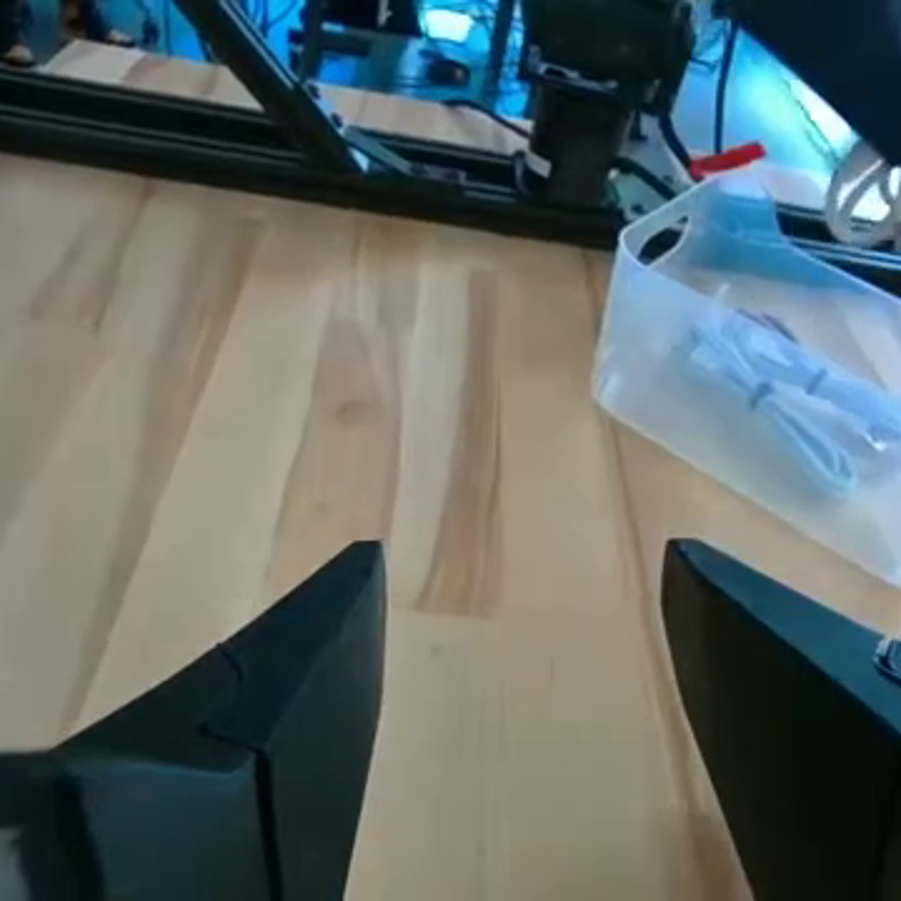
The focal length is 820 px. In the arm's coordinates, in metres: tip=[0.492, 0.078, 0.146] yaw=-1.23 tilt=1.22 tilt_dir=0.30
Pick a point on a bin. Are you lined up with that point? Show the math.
Bin: pixel (847, 399)
Spot straight below the gripper: below the image
Error right in the image ≈ 0.142 m
Error up in the image ≈ 0.174 m
Image right, in the arm's axes = (cos(yaw), sin(yaw)) = (cos(-1.23), sin(-1.23)) = (0.334, -0.942)
Image up, in the arm's axes = (-sin(yaw), cos(yaw)) = (0.942, 0.334)
Move = error right × image right + error up × image up = 0.142 × (0.334, -0.942) + 0.174 × (0.942, 0.334) = (0.211, -0.076) m
Goal = tip + move = (0.492, 0.078) + (0.211, -0.076) = (0.703, 0.002) m
Length of the move = √(0.211² + (-0.076)²) = 0.224 m
Lined up (within 0.02 m)? 0.224 ≥ 0.02, so no
